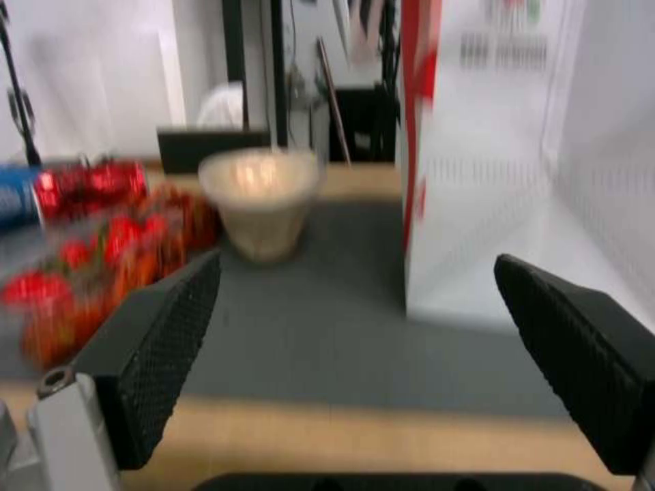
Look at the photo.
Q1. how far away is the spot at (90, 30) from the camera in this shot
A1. Roughly 0.777 metres.

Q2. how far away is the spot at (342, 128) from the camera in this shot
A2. Roughly 2.801 metres.

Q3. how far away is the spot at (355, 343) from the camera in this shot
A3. Roughly 0.258 metres.

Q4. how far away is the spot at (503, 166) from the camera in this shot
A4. Roughly 0.236 metres.

